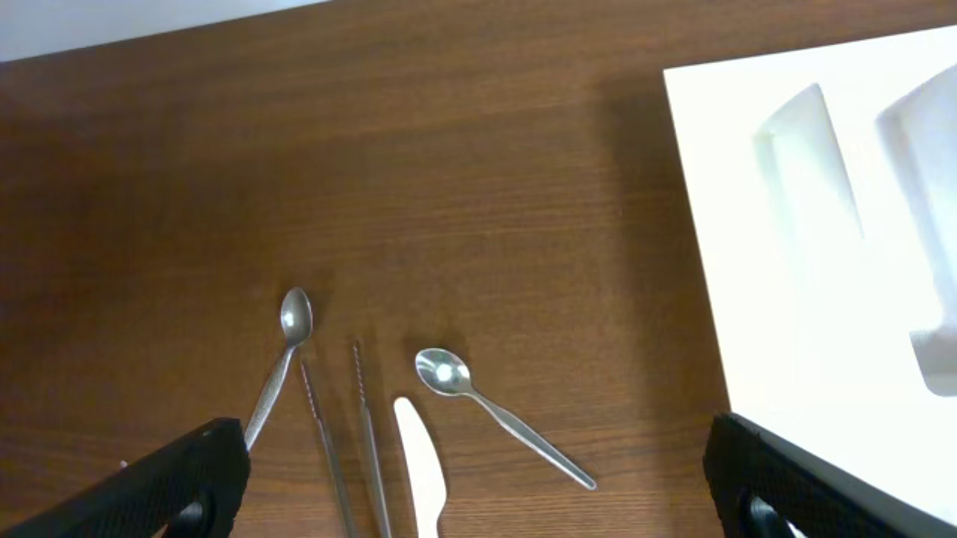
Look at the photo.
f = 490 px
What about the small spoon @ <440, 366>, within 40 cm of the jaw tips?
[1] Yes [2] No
1

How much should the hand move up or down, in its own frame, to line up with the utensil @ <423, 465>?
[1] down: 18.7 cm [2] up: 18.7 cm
1

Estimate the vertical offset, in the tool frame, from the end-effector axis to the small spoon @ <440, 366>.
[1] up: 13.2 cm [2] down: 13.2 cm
2

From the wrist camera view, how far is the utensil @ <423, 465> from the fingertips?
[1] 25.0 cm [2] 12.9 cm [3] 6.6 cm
1

